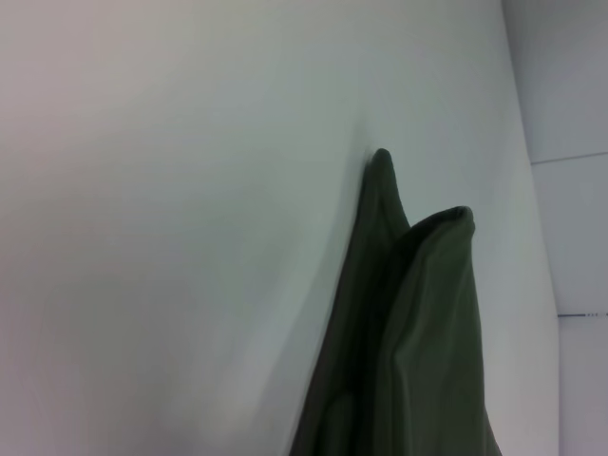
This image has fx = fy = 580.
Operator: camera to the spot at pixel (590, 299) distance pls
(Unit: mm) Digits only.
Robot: 1085
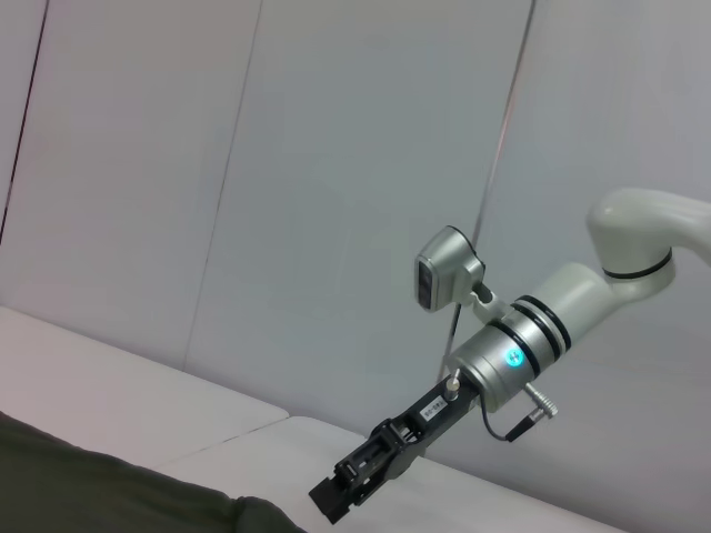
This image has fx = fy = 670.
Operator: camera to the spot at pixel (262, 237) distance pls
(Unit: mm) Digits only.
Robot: 915
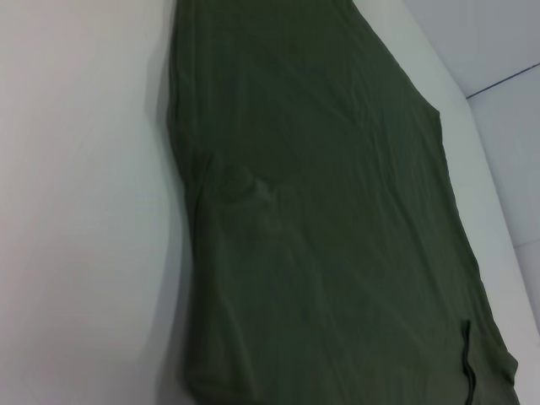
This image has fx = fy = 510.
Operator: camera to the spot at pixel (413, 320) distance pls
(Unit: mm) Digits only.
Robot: 425
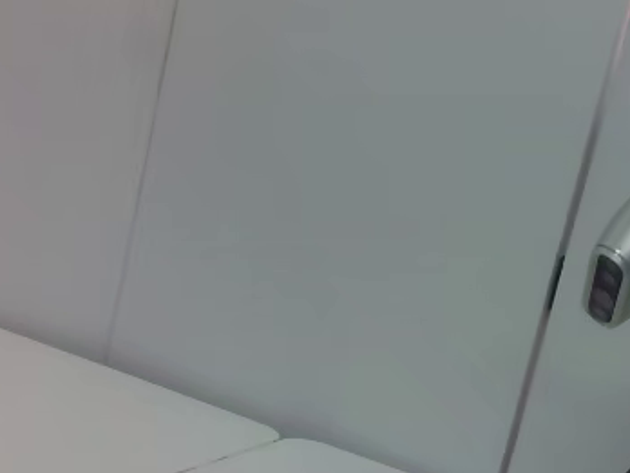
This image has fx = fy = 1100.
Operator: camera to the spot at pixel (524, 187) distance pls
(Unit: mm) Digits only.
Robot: 804
